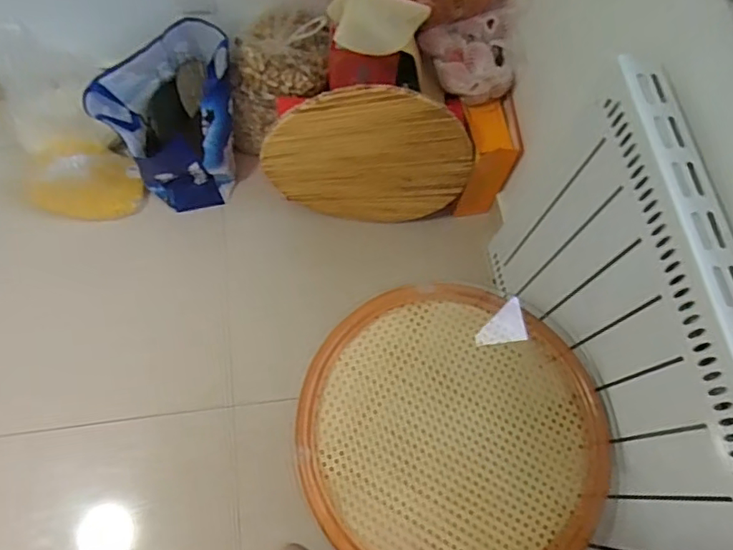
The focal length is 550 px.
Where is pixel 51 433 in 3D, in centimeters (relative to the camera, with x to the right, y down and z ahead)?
(-79.2, 39.8, 136.9)

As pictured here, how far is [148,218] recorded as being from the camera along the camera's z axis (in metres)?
1.494

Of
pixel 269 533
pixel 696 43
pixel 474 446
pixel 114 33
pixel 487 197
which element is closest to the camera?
pixel 696 43

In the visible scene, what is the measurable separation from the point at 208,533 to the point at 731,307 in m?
1.137

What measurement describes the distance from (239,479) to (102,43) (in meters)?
1.497

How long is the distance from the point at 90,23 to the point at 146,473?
1.444 metres

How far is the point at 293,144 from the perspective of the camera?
1186mm

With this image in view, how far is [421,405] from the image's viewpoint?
85.1 centimetres

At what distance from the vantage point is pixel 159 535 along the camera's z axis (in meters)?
1.302

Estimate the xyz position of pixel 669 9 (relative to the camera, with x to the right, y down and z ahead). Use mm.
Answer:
(409, -358, 757)

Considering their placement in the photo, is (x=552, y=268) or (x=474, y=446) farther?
(x=552, y=268)

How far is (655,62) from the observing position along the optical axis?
31.33 inches

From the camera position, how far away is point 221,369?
57.59 inches

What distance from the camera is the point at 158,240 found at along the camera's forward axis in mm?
1510

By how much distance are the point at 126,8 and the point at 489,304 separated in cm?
168.0

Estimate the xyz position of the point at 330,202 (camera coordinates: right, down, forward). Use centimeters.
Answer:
(-9.3, -18.5, 140.7)

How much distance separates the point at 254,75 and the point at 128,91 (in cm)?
33.3

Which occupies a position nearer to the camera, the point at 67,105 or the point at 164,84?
the point at 67,105

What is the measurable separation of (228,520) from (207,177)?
2.721 ft

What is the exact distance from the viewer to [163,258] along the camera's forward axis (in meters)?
1.533

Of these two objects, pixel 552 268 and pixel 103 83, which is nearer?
pixel 552 268

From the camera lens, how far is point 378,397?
851 mm

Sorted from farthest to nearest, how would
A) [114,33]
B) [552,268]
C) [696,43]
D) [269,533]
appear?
[114,33]
[269,533]
[552,268]
[696,43]
